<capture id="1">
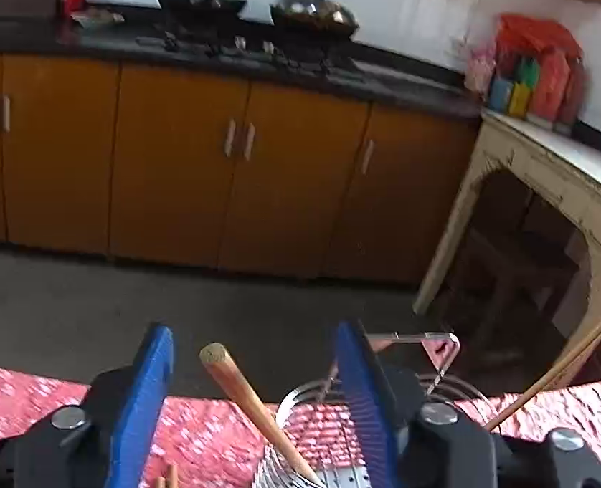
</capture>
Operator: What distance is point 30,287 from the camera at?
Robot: 124.3 centimeters
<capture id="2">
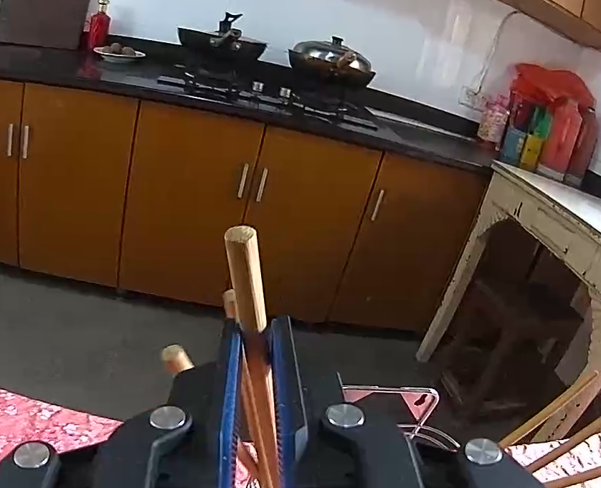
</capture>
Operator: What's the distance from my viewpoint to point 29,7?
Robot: 135.7 centimeters
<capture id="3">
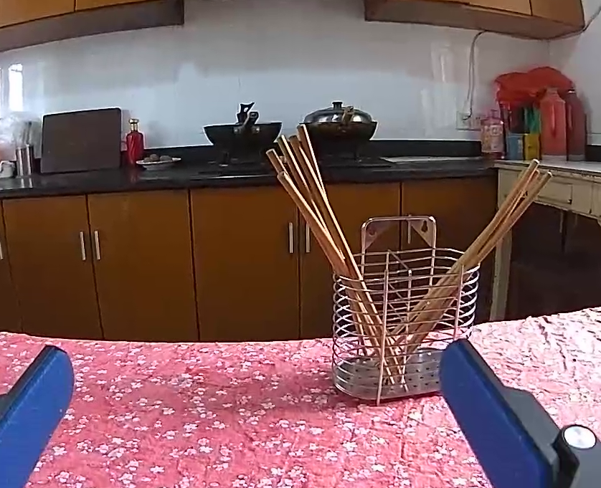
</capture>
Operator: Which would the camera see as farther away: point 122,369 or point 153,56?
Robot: point 153,56
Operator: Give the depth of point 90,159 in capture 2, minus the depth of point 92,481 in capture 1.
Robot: 116.0 centimeters
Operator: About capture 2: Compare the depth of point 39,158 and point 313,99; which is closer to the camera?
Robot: point 39,158
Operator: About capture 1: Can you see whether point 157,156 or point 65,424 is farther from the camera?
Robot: point 157,156
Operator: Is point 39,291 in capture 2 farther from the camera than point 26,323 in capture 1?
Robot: yes
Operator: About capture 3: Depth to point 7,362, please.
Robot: 43.7 centimeters
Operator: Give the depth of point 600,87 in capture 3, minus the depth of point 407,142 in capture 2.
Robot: 35.2 centimeters
